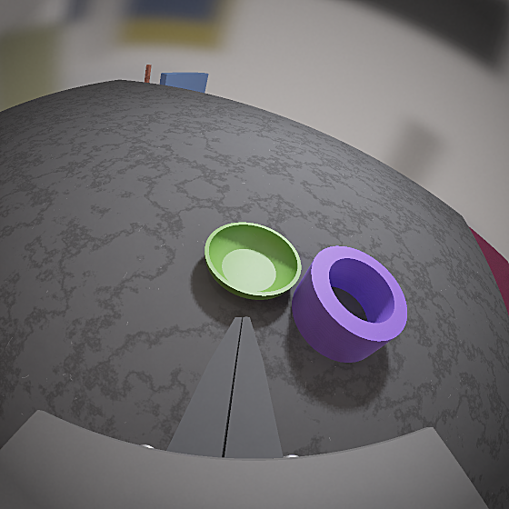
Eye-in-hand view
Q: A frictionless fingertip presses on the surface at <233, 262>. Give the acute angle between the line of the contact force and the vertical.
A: 0°.
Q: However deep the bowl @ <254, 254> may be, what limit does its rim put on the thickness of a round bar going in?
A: 9 cm.
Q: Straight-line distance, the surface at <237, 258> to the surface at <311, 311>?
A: 10 cm.
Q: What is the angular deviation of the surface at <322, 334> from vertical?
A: 0°.
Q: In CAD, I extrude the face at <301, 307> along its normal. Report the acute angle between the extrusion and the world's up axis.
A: 90°.
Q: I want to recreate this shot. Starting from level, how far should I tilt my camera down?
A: 43°.
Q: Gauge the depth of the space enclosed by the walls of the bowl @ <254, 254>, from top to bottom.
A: 2 cm.
